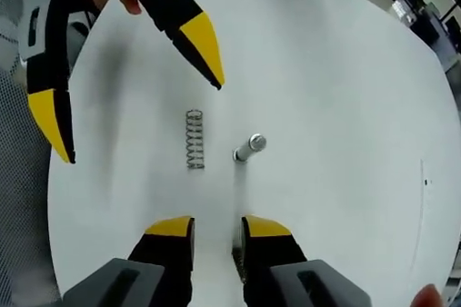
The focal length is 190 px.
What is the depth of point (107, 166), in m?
0.17
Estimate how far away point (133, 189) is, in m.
0.16
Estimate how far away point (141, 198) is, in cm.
15.9
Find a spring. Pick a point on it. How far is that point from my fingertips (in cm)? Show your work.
Where the fingertips would meet: pixel (216, 223), depth ≈ 12.5 cm
Spring: pixel (195, 115), depth ≈ 18.1 cm
Ahead = object depth - fingertip depth = 18.1 - 12.5 = 5.6 cm
Right of the fingertips ≈ -1.9 cm
Down from the fingertips ≈ -8.1 cm
Straight-line distance = √(ahead² + right² + down²) = √(5.6² + (-1.9)² + (-8.1)²) = 10.0 cm
